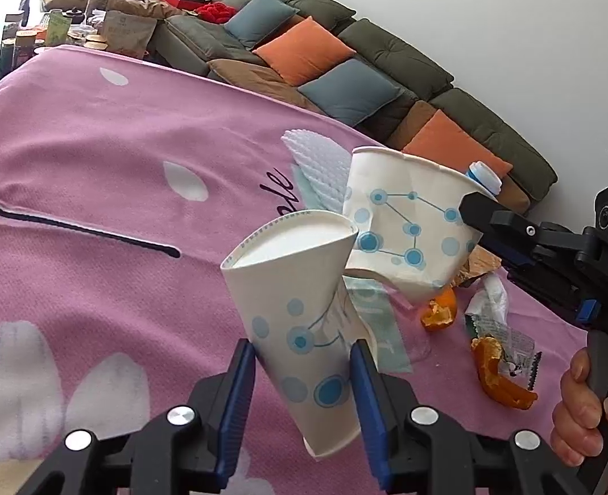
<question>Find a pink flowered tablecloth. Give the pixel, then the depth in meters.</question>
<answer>column 71, row 179, 0.178m</answer>
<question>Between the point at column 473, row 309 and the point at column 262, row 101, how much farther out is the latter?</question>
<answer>0.090m</answer>
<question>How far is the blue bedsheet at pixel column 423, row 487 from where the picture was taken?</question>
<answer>not in frame</answer>
